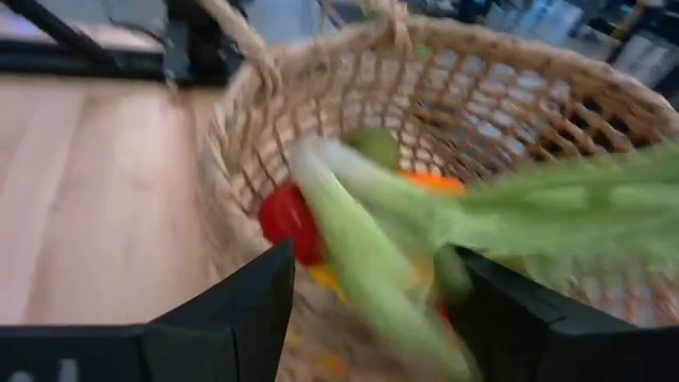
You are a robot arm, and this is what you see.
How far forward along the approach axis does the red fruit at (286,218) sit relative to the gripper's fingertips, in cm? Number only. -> 15.5
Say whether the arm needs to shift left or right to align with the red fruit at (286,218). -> left
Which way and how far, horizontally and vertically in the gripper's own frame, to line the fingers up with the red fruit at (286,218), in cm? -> left 5.2 and down 6.0
